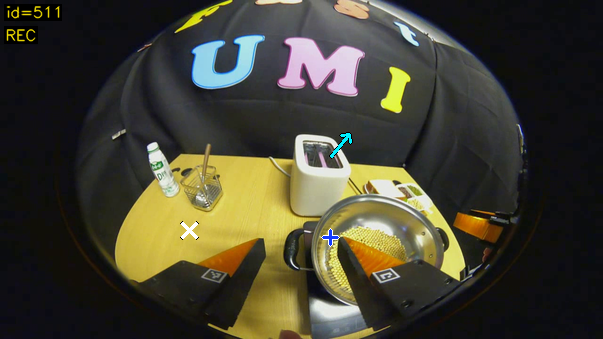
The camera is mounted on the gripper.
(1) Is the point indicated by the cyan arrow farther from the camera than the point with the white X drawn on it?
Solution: yes
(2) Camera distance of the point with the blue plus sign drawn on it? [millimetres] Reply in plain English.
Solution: The camera depth at the point with the blue plus sign drawn on it is 258mm.
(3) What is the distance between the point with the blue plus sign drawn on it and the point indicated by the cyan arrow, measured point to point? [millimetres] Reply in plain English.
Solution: The vector from the point with the blue plus sign drawn on it to the point indicated by the cyan arrow has a length of 618mm.
